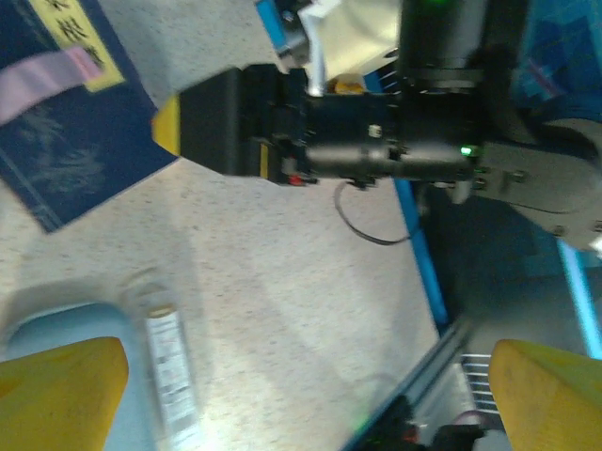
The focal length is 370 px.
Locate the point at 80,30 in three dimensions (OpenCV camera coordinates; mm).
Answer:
(-171, -151, 281)

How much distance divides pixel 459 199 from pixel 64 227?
0.918 feet

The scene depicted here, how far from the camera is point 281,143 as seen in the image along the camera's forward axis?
0.212 m

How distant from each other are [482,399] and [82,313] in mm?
696

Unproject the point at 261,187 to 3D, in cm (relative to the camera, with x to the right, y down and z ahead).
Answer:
(-4.5, -4.2, 41.0)

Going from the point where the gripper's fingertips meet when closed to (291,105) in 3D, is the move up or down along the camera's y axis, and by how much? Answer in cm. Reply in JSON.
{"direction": "up", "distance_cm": 10.1}

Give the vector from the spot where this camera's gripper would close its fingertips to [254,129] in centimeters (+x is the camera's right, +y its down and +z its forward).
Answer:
(-2.7, -8.8, 11.3)

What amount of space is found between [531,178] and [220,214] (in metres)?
0.269

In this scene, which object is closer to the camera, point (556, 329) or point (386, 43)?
point (386, 43)

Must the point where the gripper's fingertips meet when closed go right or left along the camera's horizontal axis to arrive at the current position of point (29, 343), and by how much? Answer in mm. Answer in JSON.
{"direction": "left", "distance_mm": 160}

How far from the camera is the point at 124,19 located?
33.1cm

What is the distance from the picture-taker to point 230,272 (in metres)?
0.360

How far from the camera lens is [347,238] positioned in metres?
0.503

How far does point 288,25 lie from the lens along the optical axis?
230mm

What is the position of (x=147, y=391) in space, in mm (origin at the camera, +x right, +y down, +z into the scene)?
(-115, 124, 271)

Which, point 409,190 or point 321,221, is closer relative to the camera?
point 321,221

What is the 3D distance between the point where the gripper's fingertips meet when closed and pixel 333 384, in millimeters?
373

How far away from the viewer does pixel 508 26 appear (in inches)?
7.10

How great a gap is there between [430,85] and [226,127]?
0.119 metres

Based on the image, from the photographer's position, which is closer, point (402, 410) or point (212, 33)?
point (212, 33)

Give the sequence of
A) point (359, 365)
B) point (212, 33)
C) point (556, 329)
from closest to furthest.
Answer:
point (212, 33)
point (359, 365)
point (556, 329)

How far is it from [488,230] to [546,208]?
0.468 metres

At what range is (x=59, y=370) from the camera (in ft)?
0.237

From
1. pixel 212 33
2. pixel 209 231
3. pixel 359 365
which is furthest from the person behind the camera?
pixel 359 365

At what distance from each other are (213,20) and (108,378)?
41.9cm

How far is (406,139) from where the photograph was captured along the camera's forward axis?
0.217 meters

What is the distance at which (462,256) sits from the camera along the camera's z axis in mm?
644
